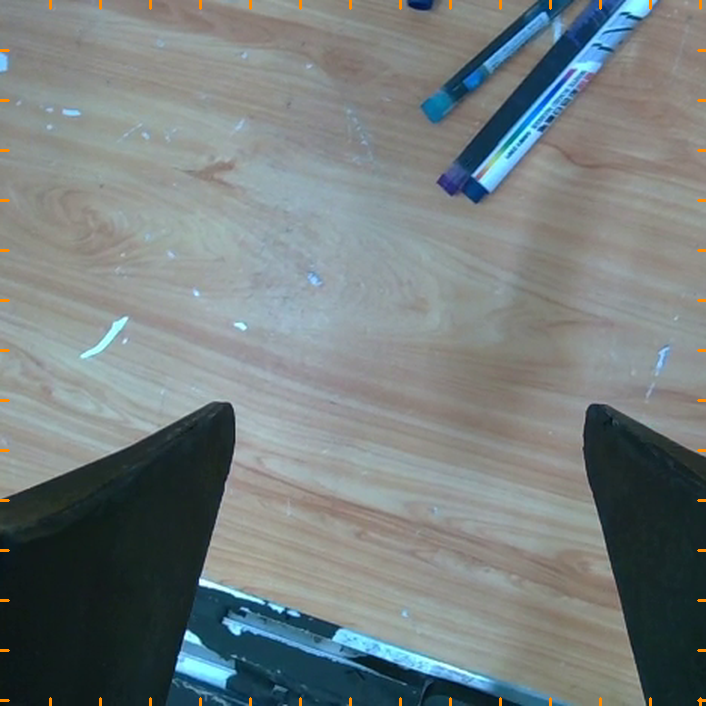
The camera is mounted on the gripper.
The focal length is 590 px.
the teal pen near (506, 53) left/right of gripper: right
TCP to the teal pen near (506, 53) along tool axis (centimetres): 16
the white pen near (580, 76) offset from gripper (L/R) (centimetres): 7 to the right
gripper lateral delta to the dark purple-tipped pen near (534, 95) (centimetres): 6 to the right
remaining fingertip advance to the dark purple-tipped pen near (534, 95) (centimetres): 15
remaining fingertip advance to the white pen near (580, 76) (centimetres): 15
